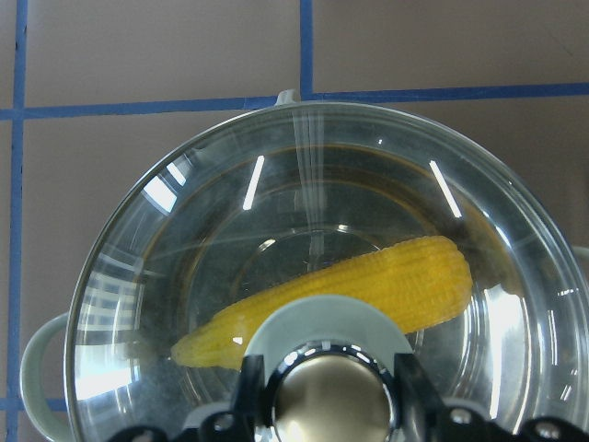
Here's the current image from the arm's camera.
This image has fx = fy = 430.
- How far above or below the gripper's pointing line is the corn in the wrist camera image?
- up by 1.9 centimetres
- How far above or below the gripper's pointing line is the pot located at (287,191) in the wrist camera image?
- up by 6.8 centimetres
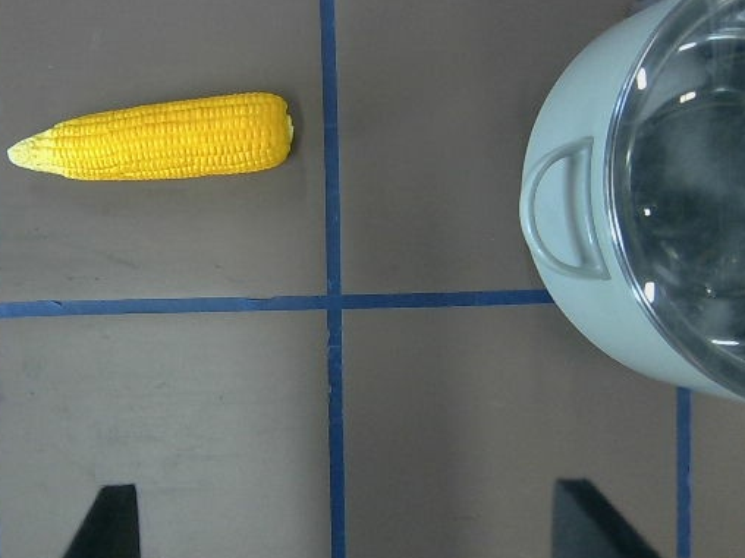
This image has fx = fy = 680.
- How far above or below the gripper's pointing line is the corn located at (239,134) in the wrist camera image?
- up by 10.4 centimetres
- How far above or below the gripper's pointing line is the pot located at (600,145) in the wrist camera image?
- up by 9.2 centimetres
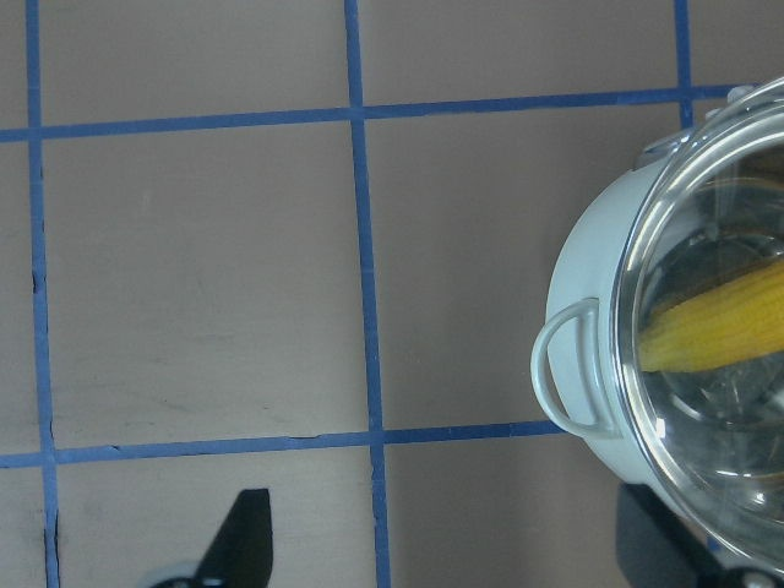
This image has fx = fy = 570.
- How far above or below the gripper's pointing line is the corn in the wrist camera image?
- up by 2.3 centimetres
- How far above or below the gripper's pointing line is the pot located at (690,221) in the wrist camera image?
- up by 8.3 centimetres
